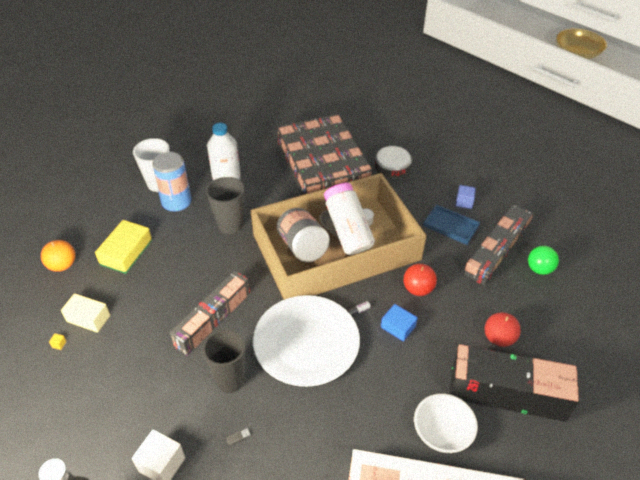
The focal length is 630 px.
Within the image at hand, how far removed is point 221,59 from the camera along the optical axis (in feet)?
5.935

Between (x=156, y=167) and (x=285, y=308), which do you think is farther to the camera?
(x=156, y=167)

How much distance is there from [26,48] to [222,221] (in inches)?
39.11

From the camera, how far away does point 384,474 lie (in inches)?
37.41

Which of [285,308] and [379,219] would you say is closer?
[285,308]

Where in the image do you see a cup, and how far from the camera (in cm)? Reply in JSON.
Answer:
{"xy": [227, 210], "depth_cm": 128.4}

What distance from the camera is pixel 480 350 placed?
42.14 inches

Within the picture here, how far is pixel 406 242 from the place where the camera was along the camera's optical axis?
123.9cm

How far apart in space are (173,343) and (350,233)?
15.34 inches

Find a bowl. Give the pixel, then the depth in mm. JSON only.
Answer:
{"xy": [445, 423], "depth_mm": 1057}

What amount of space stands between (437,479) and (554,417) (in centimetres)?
25.6

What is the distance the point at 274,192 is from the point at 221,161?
142 millimetres

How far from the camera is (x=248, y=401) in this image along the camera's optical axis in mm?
1087

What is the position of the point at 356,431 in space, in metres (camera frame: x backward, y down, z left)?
(-1.051, 0.322, -0.061)

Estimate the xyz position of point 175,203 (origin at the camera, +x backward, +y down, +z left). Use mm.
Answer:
(-1374, -80, 317)

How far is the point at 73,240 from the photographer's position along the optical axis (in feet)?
4.381

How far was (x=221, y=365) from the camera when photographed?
39.69 inches

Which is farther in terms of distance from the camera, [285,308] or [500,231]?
[500,231]

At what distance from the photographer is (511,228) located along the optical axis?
1.315 metres
